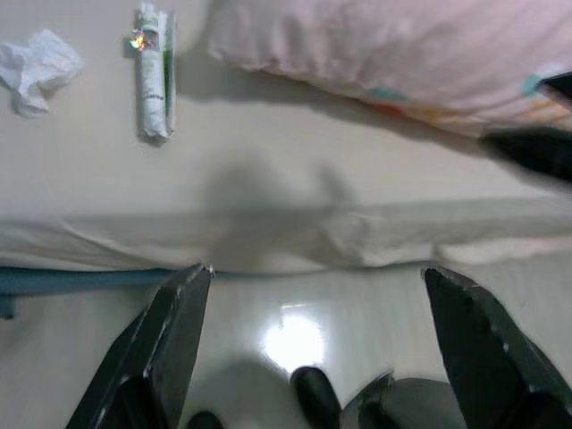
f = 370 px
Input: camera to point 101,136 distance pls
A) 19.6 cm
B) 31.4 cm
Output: B
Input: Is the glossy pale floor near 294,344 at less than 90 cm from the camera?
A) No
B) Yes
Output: B
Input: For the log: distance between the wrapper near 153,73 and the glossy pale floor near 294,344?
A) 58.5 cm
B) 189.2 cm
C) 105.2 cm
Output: A
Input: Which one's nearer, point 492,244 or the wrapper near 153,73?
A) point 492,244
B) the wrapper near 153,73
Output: B
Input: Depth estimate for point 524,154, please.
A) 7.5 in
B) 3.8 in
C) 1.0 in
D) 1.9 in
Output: A
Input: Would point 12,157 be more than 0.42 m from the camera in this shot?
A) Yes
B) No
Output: B
